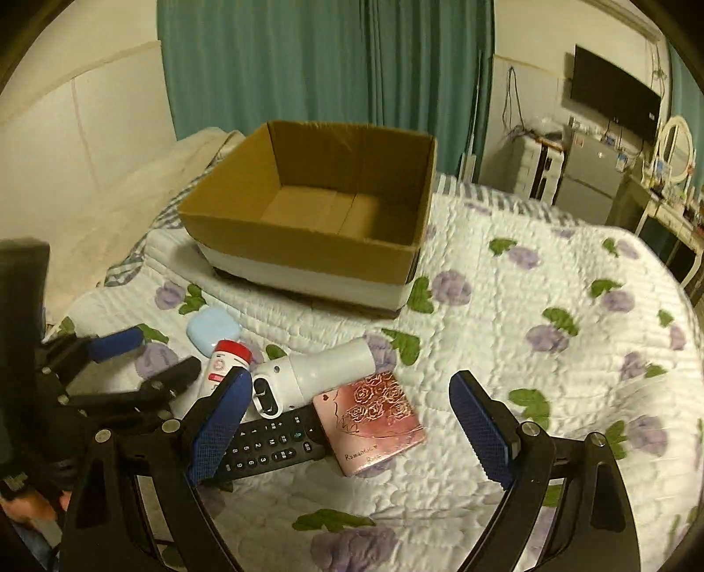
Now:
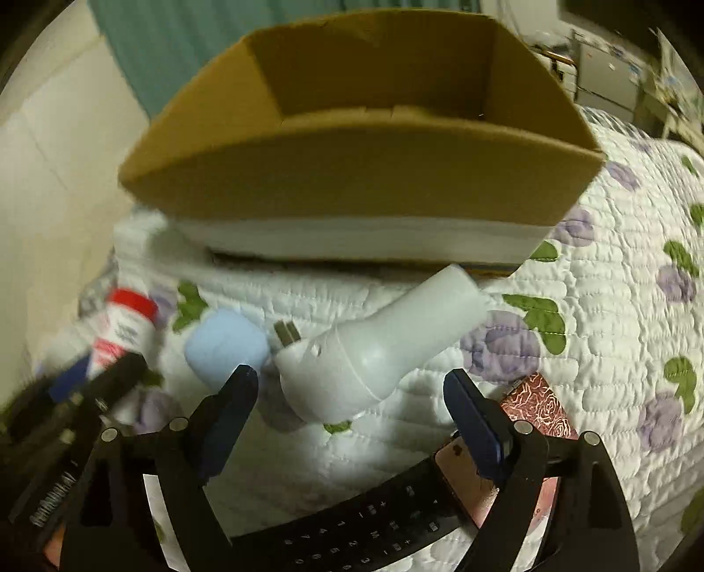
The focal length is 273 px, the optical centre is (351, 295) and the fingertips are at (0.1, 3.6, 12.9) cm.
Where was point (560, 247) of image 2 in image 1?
[437, 305]
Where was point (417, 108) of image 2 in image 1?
[371, 197]
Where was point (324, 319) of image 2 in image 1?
[274, 323]
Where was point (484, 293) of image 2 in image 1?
[371, 326]
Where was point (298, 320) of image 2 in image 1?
[259, 321]
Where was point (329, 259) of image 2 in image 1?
[286, 290]
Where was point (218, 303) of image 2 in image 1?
[212, 302]
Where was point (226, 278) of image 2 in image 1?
[222, 289]
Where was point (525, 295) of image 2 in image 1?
[400, 331]
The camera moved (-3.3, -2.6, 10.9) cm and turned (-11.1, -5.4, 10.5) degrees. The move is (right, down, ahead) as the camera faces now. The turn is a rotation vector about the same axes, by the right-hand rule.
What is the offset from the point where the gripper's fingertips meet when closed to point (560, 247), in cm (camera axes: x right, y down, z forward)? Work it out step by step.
Match in image 1: (437, 305)
Lens distortion: too large to triangulate
Estimated depth: about 13.9 cm
Right of the camera: about 13.9 cm
Down from the camera: about -3.2 cm
Offset = (right, down, depth) - fingertips = (13.9, -3.2, 13.9) - (0.1, 3.6, 12.9) = (13.8, -6.8, 1.0) cm
Between the fingers? no
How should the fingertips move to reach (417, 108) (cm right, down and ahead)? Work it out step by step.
Match in image 1: (371, 197)
Lens distortion: too large to triangulate
Estimated depth: about 20.7 cm
Right of the camera: about 6.2 cm
Down from the camera: about -17.7 cm
Offset = (right, down, depth) - fingertips = (6.2, -17.7, 20.7) - (0.1, 3.6, 12.9) = (6.1, -21.3, 7.8) cm
Between the fingers? no
